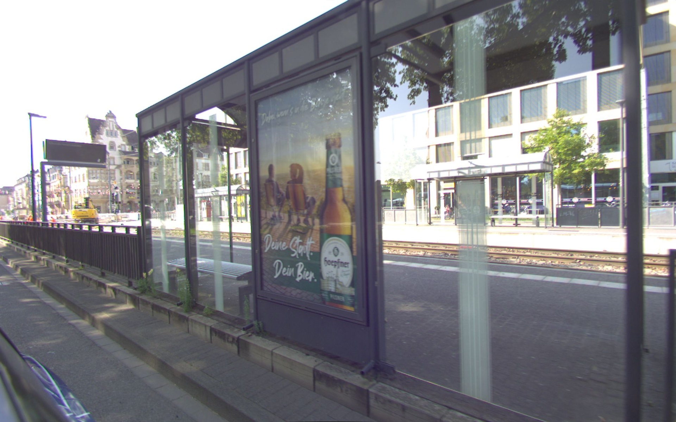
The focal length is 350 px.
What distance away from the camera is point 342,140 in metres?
2.55

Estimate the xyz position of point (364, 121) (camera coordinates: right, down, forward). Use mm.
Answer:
(218, -581, 2385)

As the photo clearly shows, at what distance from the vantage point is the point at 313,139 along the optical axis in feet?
9.04

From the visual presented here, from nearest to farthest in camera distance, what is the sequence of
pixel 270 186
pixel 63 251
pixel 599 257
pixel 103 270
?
pixel 270 186 → pixel 103 270 → pixel 63 251 → pixel 599 257

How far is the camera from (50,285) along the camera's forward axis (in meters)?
6.91

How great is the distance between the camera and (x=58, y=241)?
8.69 m

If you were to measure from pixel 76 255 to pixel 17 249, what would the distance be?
7.53m

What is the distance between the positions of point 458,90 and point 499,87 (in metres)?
0.20

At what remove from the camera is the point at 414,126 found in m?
2.19

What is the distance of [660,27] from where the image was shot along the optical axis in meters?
1.42

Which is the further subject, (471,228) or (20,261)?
(20,261)

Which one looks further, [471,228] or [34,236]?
[34,236]

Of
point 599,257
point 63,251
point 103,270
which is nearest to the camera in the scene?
point 103,270

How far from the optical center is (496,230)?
1892 millimetres

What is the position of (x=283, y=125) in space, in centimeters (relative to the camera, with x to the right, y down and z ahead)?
(-41, -69, 295)

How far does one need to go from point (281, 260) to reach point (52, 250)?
6.73 m

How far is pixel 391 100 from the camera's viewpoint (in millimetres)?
2209

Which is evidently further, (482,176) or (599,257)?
(599,257)

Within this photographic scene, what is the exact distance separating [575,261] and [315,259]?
6.36 meters

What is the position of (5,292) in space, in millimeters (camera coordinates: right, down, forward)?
(-6536, 1609, 7004)

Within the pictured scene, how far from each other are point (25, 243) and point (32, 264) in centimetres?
285

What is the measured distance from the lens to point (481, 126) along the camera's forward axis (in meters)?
1.92

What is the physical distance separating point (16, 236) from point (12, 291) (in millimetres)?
8712
